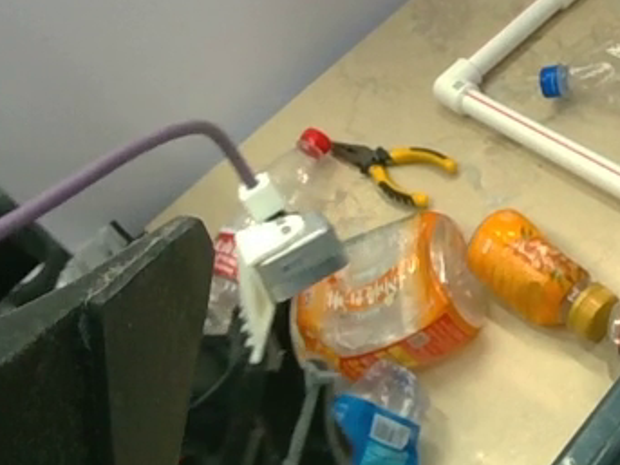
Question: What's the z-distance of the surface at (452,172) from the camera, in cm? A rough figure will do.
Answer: 71 cm.

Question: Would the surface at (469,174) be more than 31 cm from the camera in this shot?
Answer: Yes.

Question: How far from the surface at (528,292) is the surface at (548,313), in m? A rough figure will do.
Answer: 0.02 m.

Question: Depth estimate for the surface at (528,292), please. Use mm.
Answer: 568 mm.

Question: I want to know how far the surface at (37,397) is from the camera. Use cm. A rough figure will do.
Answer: 10 cm.

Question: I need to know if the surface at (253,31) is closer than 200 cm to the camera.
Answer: Yes.

